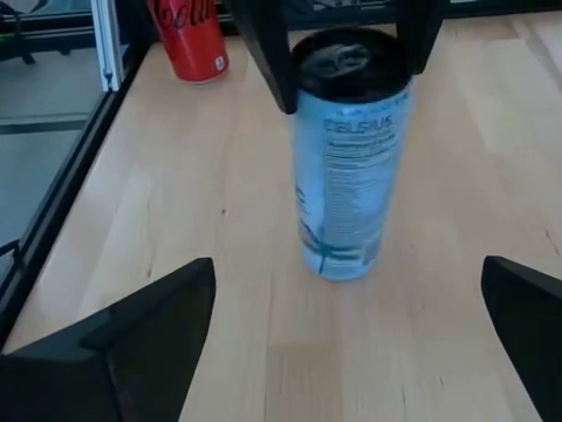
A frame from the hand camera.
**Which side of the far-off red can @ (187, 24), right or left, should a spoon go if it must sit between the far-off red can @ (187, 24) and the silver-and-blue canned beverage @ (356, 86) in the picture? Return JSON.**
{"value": "right"}

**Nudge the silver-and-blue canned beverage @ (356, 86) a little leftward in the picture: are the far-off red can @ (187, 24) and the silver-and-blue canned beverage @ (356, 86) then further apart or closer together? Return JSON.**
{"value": "closer together"}

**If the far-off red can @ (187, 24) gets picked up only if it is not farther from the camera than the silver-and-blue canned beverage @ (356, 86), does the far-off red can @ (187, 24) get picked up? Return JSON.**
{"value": "no"}

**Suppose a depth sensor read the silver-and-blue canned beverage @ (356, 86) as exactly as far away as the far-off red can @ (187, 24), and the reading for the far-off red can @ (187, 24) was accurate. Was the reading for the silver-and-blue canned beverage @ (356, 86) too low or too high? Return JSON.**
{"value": "too high"}

